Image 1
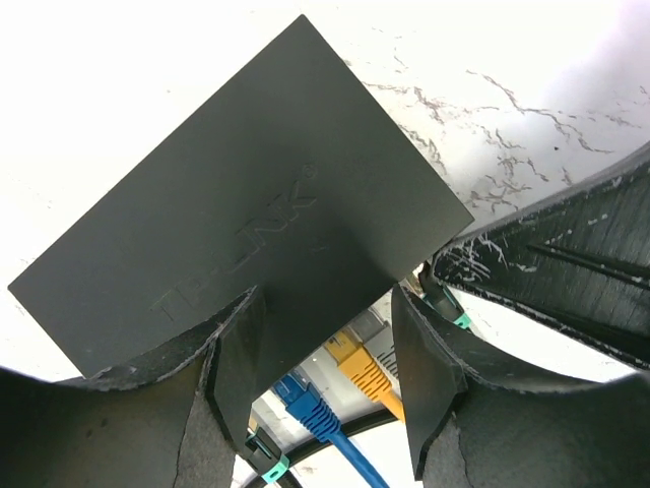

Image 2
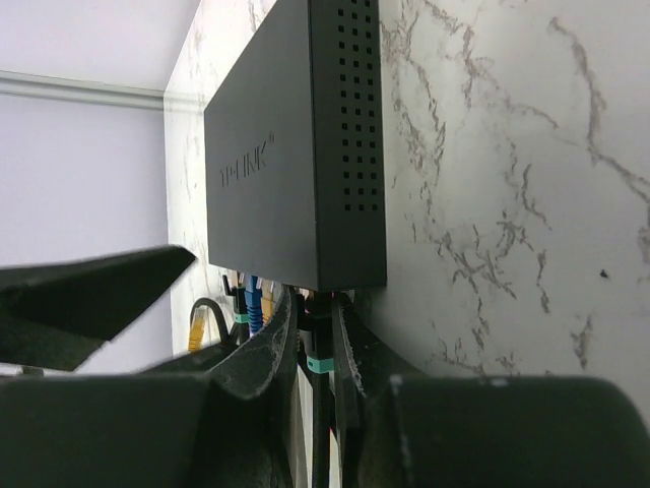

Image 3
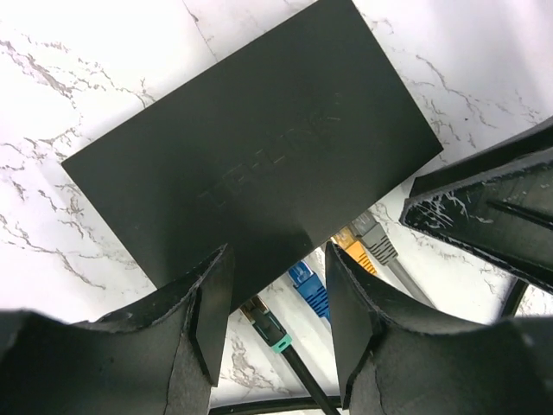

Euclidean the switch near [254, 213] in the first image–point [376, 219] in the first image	4.6 cm
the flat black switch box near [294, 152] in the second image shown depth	12.8 cm
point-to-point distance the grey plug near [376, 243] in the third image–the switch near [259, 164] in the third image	7.6 cm
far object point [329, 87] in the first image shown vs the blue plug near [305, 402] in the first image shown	the blue plug near [305, 402] in the first image shown
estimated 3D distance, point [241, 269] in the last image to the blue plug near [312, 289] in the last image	4.0 cm
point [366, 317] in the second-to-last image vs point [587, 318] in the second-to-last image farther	point [366, 317] in the second-to-last image
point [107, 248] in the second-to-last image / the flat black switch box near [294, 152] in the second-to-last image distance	68.1 cm
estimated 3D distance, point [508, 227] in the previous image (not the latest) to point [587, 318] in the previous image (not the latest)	2.5 cm
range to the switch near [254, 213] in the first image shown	15.0 cm
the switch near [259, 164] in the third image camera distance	16.1 cm
